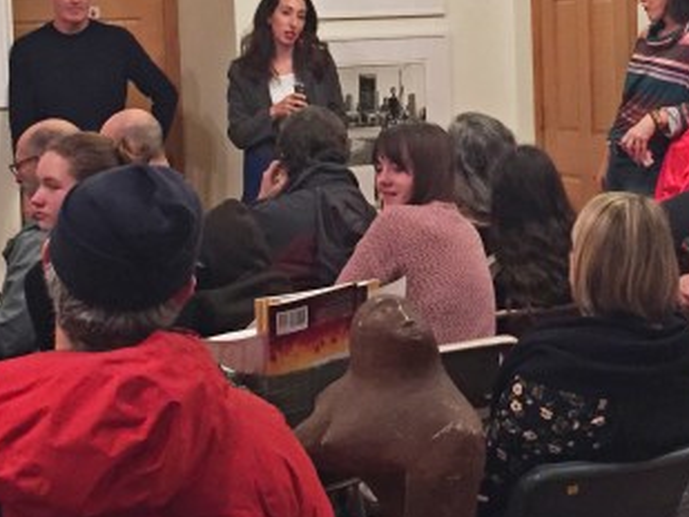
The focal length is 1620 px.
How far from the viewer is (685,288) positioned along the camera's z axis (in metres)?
4.27

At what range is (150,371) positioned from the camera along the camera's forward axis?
2.00 m

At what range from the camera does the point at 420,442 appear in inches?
101

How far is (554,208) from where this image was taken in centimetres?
414

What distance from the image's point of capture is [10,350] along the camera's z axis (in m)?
4.25

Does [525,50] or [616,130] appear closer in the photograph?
[616,130]

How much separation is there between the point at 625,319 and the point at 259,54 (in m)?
4.12

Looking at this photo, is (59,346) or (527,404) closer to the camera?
(59,346)

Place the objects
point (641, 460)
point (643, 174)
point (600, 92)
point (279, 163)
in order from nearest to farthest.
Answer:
1. point (641, 460)
2. point (279, 163)
3. point (643, 174)
4. point (600, 92)

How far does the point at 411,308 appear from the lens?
2702mm

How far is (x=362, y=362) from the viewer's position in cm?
266

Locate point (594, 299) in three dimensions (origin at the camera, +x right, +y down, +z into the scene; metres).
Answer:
(0.46, 0.08, 2.99)

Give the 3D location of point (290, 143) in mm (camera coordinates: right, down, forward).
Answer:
(-155, -337, 4777)

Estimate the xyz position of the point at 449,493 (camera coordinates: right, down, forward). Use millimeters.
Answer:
(167, 374, 2581)

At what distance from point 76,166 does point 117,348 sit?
197 centimetres

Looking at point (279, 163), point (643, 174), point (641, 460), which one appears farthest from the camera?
point (643, 174)

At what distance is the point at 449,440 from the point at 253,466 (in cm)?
56

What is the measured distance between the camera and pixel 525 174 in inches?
162

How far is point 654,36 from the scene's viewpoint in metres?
6.12

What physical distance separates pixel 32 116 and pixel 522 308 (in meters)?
3.59

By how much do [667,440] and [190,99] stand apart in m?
5.56

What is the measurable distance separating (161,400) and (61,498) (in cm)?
16

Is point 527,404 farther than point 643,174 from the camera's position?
No
